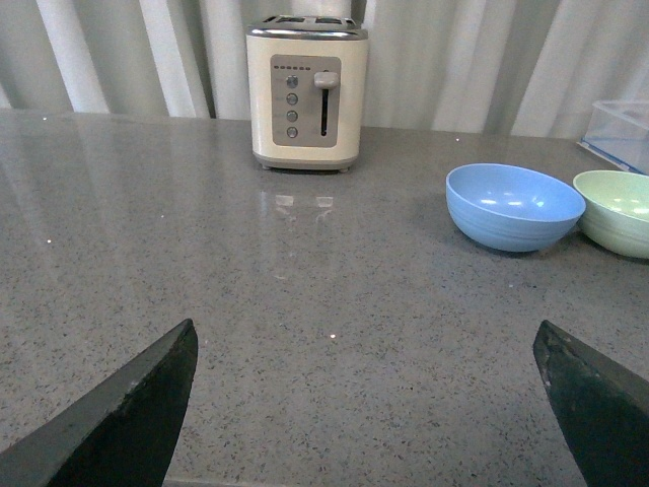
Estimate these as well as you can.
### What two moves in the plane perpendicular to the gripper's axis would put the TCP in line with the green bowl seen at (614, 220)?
right: 27.0 cm, down: 9.9 cm

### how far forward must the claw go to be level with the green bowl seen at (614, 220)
26.9 cm

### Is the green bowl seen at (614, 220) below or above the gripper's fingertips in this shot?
above

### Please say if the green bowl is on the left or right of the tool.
right

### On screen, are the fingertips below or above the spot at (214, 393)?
above

